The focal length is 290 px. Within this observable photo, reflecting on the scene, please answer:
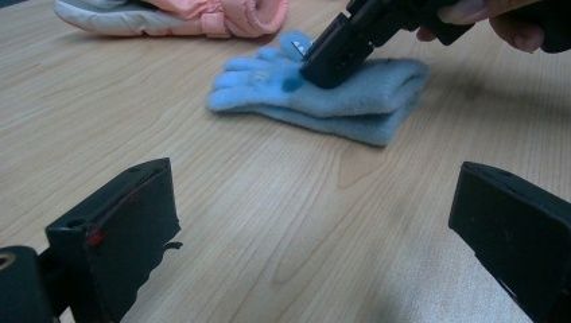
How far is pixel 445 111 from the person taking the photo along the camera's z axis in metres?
0.194

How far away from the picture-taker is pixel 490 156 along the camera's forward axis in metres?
0.165

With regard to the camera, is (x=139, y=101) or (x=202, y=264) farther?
(x=139, y=101)

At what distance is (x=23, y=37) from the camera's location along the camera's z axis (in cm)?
29.6

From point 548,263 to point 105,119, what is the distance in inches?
9.03

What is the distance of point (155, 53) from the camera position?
0.262m

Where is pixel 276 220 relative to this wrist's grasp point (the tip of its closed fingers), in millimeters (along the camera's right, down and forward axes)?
(-14, 20, 27)

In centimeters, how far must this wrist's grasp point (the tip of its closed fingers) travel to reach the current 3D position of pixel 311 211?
3.4

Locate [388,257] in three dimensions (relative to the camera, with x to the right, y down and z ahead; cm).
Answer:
(4.4, 4.1, 12.6)

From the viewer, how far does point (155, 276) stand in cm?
12.3

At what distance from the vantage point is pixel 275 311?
11.2 cm

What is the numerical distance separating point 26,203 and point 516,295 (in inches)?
8.12

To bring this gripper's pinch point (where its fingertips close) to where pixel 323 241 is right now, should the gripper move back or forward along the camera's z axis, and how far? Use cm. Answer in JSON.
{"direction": "forward", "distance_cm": 1.9}

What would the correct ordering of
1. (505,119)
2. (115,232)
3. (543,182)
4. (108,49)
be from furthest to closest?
(108,49) > (505,119) > (543,182) > (115,232)

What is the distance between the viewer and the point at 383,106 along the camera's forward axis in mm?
160

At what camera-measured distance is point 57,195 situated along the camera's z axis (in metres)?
0.153

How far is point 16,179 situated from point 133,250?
146 mm

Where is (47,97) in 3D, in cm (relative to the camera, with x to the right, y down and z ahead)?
(-17.9, -4.8, 21.8)

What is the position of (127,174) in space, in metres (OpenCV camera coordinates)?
(-0.042, 0.003, 0.078)

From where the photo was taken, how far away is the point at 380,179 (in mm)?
156

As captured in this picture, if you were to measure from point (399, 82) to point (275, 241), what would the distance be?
0.113 m

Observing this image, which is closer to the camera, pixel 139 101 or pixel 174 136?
pixel 174 136

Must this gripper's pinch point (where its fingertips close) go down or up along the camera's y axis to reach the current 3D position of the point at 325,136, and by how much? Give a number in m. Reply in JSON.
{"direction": "up", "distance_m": 0.023}

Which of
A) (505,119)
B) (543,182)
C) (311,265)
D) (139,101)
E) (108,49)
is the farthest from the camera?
(108,49)

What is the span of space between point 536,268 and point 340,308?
0.222ft

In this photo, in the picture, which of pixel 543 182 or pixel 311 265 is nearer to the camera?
pixel 311 265

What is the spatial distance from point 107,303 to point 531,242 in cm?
9.4
